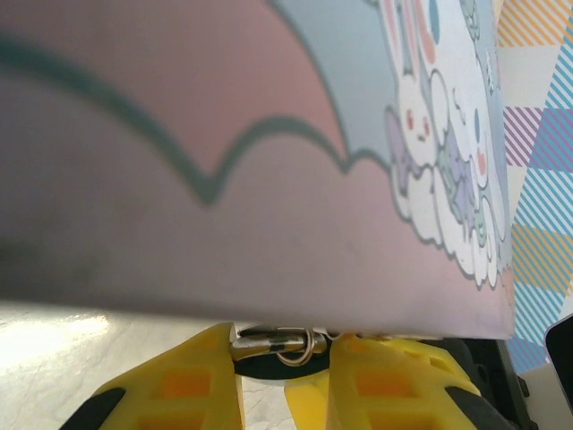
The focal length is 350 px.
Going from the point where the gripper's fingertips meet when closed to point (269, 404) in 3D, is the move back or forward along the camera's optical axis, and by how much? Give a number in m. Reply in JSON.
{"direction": "forward", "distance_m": 0.149}

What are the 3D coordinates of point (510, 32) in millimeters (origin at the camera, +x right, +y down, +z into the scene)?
(355, -284, 538)

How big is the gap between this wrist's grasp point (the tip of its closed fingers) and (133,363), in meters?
0.086

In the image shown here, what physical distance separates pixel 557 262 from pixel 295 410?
57.2 cm

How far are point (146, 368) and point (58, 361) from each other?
75 mm

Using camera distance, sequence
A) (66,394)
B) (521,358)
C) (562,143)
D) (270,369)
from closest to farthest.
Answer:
(270,369) < (66,394) < (562,143) < (521,358)

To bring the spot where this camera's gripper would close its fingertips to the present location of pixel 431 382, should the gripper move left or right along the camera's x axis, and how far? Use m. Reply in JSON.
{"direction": "right", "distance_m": 0.027}

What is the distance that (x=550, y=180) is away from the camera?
51.9cm

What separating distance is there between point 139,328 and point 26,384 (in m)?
0.040

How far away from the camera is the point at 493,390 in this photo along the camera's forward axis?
5.50 inches

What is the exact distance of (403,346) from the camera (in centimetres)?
12.7

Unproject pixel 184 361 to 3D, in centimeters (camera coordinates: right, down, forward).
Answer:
(-2.0, 3.0, 7.3)

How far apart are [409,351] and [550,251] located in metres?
0.536

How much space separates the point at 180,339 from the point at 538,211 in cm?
57.5

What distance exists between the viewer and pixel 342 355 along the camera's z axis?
76 millimetres

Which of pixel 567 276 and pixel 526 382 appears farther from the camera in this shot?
pixel 567 276

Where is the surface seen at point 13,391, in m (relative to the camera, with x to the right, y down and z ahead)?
(-0.086, 0.057, 0.112)

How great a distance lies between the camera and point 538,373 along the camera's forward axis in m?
0.145

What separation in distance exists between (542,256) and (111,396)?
0.636 metres

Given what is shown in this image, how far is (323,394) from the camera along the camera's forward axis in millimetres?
109

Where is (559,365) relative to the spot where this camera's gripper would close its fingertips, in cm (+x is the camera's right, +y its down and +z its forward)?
(10.0, 1.9, 3.4)

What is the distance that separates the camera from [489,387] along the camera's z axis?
0.140 m

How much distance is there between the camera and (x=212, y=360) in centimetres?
7.3

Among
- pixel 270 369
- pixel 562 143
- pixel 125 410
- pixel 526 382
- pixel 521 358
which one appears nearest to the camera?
pixel 125 410

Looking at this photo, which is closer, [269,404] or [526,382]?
[526,382]

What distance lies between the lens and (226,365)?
7.1 centimetres
